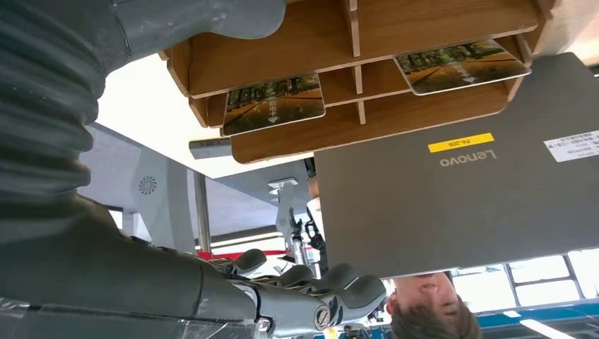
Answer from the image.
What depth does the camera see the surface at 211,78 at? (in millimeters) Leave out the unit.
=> 169
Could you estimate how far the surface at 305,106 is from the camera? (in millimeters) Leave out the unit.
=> 146
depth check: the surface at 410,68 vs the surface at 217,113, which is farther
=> surface at 217,113
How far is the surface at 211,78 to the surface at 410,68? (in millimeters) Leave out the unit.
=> 106
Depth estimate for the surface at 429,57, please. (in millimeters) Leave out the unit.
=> 155
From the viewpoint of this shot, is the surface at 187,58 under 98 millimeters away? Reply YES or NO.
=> NO
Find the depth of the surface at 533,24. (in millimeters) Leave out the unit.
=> 149
